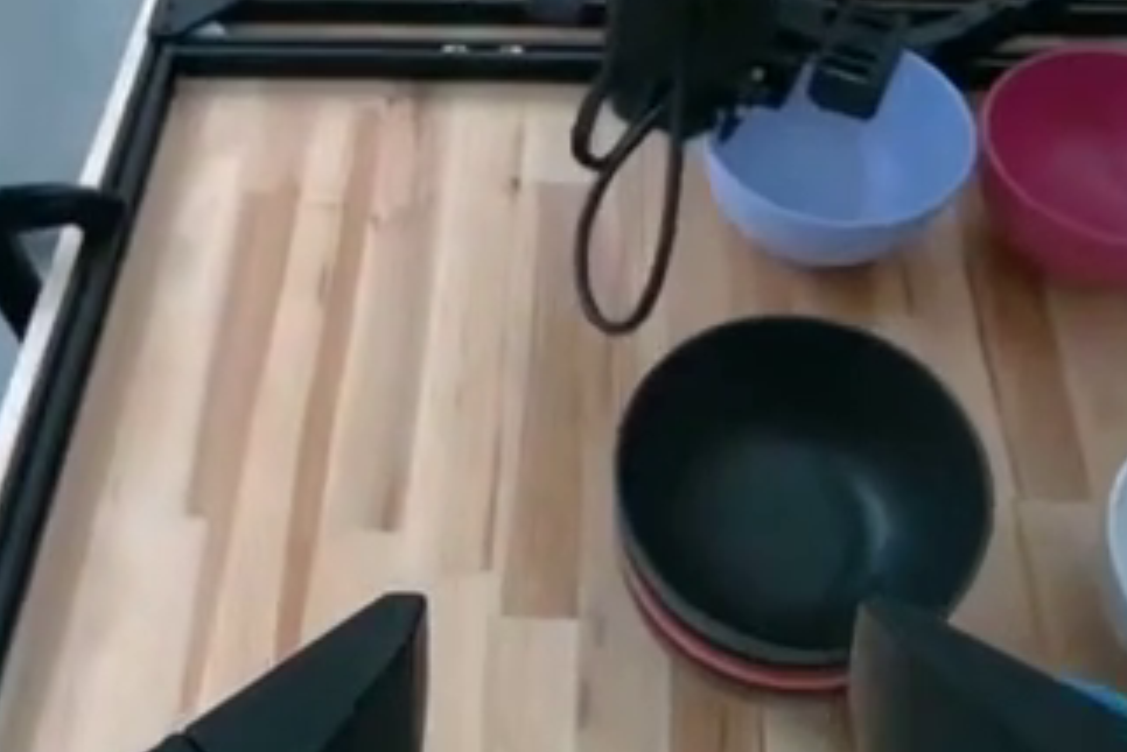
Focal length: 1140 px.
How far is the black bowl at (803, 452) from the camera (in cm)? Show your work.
Real size ~ 15.3 cm
Opposite edges: (617, 493), (988, 493)
Size in pixels = 988 - 617 = 371 px
Distance from the camera = focal length * real size / size in pixels = 1140 * 15.3 / 371 = 47.0 cm
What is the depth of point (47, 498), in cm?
59.4
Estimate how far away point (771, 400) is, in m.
0.514
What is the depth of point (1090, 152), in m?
0.683
